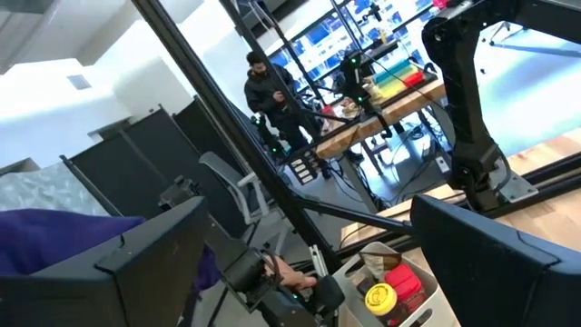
- Quick one: depth of pixel 99,92 in meters? No need to be exact.
= 4.0
- Determine whether pixel 445,16 is located at a distance greater than 0.22 metres from the camera.
= yes
- Depth-wise, pixel 542,125 or pixel 133,109: which comes first?
= pixel 542,125
- Which is farther out, pixel 500,286 or pixel 374,84?
= pixel 374,84
- Please give distance of pixel 414,91 from pixel 500,286. Answer in meters. No need to be exact.
= 1.7
- Depth of pixel 414,91 from the viewer in meters? No need to be exact.
= 1.6
